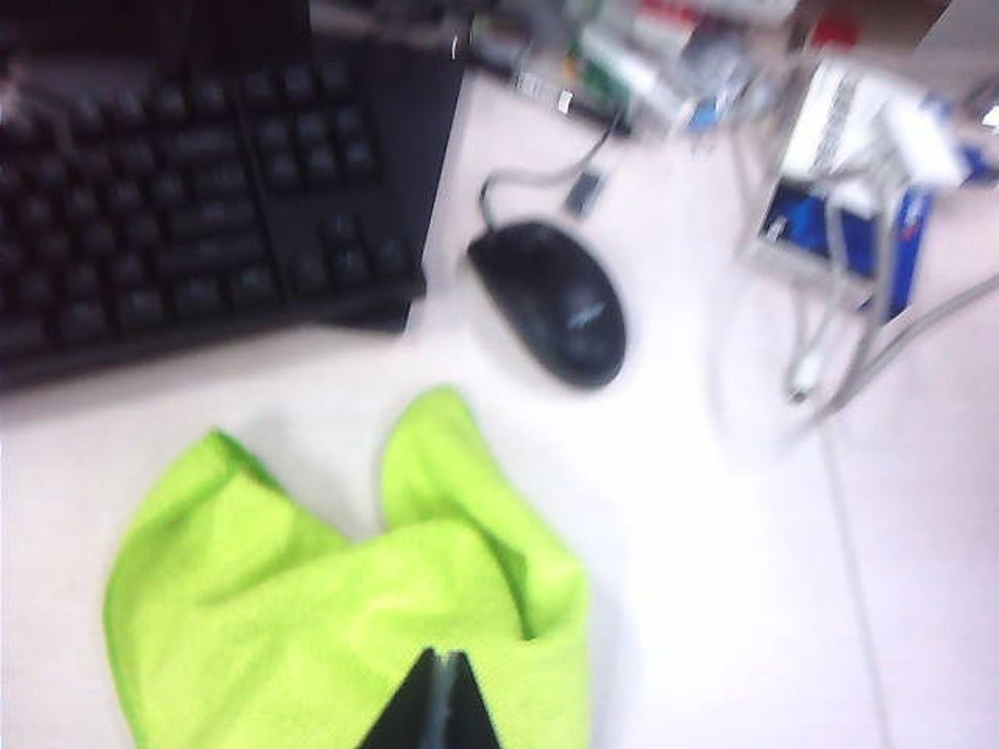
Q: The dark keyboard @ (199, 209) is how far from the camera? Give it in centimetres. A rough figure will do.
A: 34 centimetres
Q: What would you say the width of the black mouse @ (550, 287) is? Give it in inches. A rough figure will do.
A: 2 inches
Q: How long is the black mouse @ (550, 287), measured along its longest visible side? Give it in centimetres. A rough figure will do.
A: 10 centimetres
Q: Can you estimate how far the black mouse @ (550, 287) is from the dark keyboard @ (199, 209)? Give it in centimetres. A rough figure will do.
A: 17 centimetres
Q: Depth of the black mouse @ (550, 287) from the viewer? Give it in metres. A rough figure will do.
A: 0.36 metres
